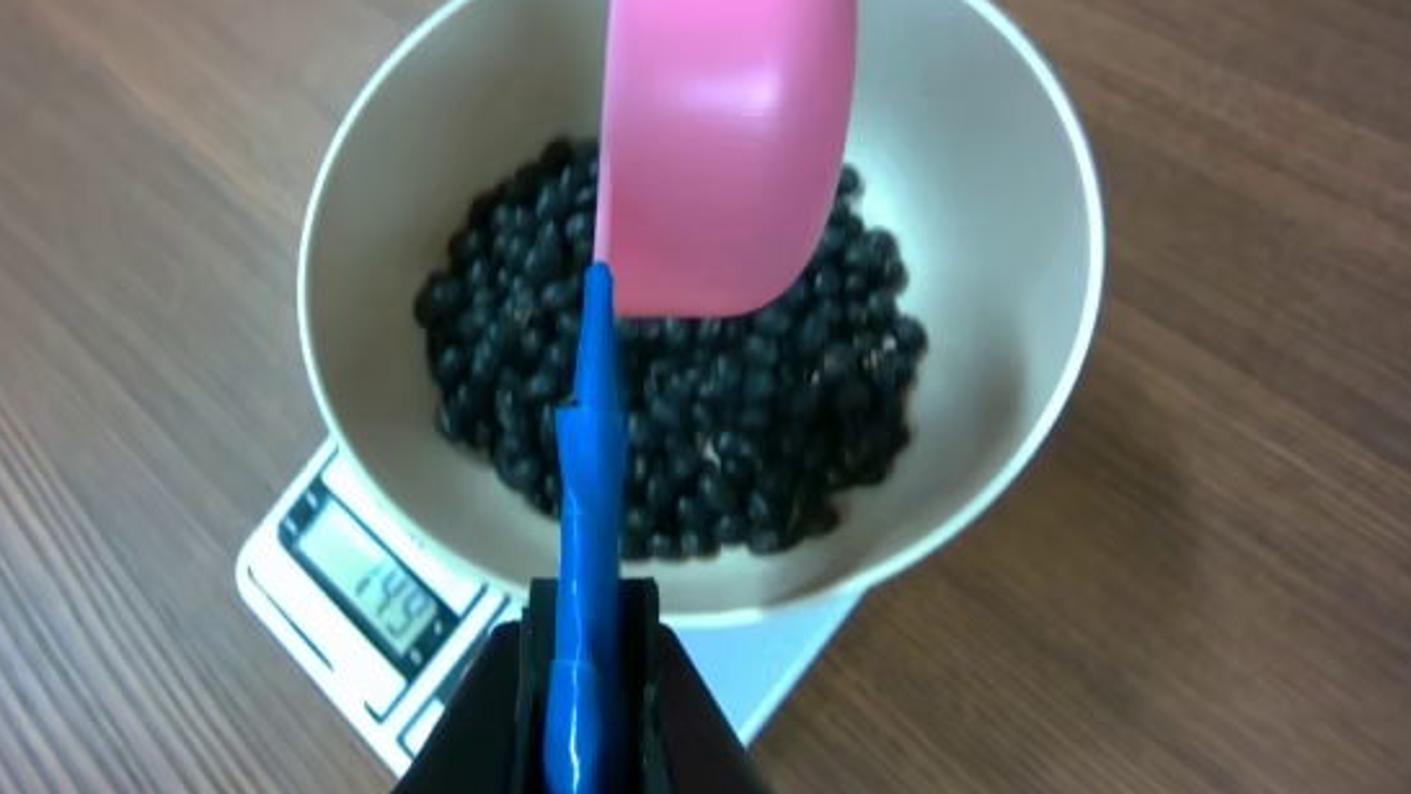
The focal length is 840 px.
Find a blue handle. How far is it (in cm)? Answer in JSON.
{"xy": [582, 707], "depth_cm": 7.0}
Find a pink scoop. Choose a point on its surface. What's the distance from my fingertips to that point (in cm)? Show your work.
Where the fingertips would meet: pixel (586, 666), depth ≈ 9.5 cm
Pink scoop: pixel (732, 11), depth ≈ 10.6 cm
Forward = object depth - fingertip depth = 10.6 - 9.5 = 1.1 cm
Right of the fingertips ≈ 1.8 cm
Down from the fingertips ≈ -7.9 cm
Distance = √(forward² + right² + down²) = √(1.1² + 1.8² + (-7.9)²) = 8.2 cm
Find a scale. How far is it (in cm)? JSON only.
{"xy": [376, 616], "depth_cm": 24.7}
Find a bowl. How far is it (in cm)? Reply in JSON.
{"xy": [967, 151], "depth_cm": 19.4}
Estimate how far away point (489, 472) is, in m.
0.22
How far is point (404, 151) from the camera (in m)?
0.21
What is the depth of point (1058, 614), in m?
0.23
